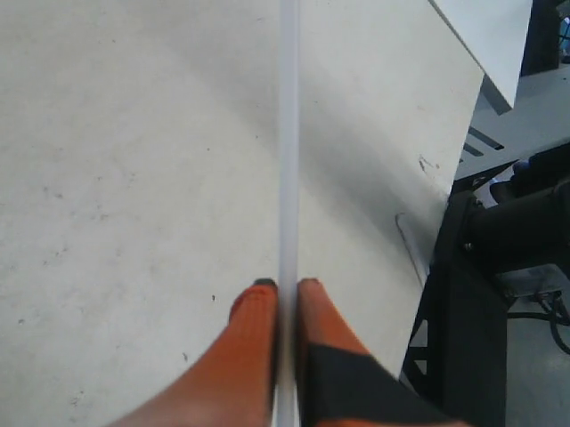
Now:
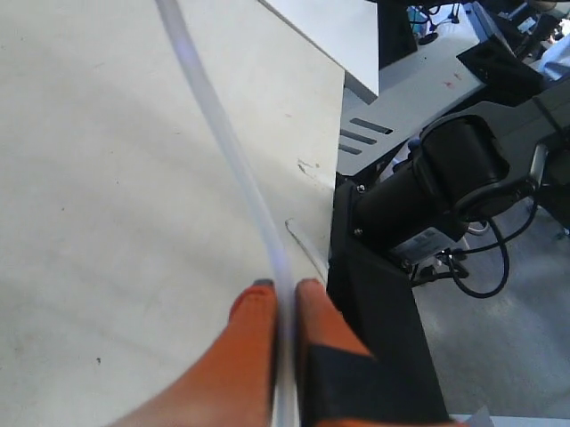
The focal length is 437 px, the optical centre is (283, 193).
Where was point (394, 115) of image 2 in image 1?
[512, 131]
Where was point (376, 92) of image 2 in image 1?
[511, 103]
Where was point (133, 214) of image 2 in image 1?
[263, 171]
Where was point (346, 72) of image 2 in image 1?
[486, 76]
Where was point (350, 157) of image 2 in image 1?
hidden
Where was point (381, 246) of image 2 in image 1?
[488, 268]
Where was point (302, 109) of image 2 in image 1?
[434, 105]
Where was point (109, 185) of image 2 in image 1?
[249, 137]
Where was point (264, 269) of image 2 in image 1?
[368, 256]
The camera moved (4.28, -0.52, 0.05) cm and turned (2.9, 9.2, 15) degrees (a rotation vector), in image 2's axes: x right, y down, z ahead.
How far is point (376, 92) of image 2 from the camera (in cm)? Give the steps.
In image 1: (511, 103)
Lens distortion: small
Without the rotation = (511, 103) rotated by (-2.9, -9.2, -15) degrees = (401, 87)
Parallax in x = 401 - 376 = 25 px
Pixels from centre = 401 - 283 = 118 px
Depth = (focal length * move right - pixels from centre * move ahead) / parallax = (437 * 4.28 - 118 * 0.05) / 25 = (1870.36 - 5.9) / 25 = 1864.46 / 25 = 74.6 cm
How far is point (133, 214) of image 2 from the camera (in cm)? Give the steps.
In image 1: (263, 171)
Lens distortion: small
Without the rotation = (263, 171) rotated by (-2.9, -9.2, -15) degrees = (190, 208)
Parallax in x = 190 - 133 = 57 px
Pixels from centre = 190 - 283 = -93 px
Depth = (focal length * move right - pixels from centre * move ahead) / parallax = (437 * 4.28 - (-93) * 0.05) / 57 = (1870.36 - (-4.65)) / 57 = 1875.01 / 57 = 32.9 cm
